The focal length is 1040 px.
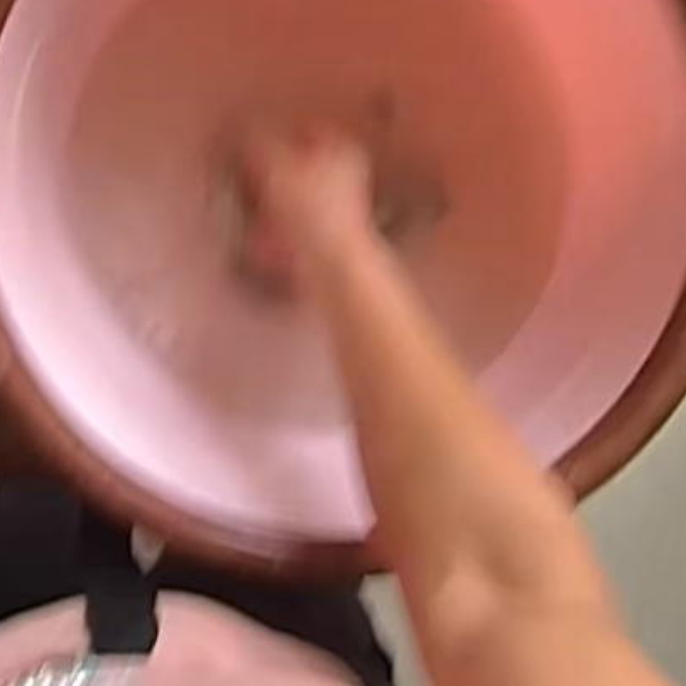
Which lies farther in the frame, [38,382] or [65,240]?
[65,240]

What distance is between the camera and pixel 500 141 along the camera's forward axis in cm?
66.3

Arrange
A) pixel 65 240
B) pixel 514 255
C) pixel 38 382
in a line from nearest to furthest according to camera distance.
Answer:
pixel 38 382 → pixel 65 240 → pixel 514 255

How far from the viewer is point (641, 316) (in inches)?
23.30

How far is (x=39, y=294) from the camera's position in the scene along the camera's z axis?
0.55 m

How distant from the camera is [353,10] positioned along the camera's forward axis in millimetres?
644

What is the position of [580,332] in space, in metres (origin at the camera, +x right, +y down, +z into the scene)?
(0.140, -0.006, 0.635)

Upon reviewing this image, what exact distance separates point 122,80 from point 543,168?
0.27 m

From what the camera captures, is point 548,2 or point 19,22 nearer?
point 19,22

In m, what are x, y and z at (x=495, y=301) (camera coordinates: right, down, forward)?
(0.098, -0.027, 0.687)

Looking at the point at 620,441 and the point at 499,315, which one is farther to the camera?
the point at 499,315

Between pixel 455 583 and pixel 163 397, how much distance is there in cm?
26.3

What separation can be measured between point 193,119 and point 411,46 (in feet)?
0.47

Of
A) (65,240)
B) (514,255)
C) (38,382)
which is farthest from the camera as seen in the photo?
(514,255)

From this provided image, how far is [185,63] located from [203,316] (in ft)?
0.52

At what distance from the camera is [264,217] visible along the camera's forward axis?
58.7 cm

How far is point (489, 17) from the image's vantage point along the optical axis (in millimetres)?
641

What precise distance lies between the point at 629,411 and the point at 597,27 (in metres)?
0.23

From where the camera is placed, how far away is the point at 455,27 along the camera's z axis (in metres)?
0.65

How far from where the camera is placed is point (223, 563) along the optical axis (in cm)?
53.2

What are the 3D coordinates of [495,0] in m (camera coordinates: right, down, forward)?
(0.090, -0.205, 0.637)

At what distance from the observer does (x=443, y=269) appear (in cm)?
68.8

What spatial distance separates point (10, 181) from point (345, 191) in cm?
18.1
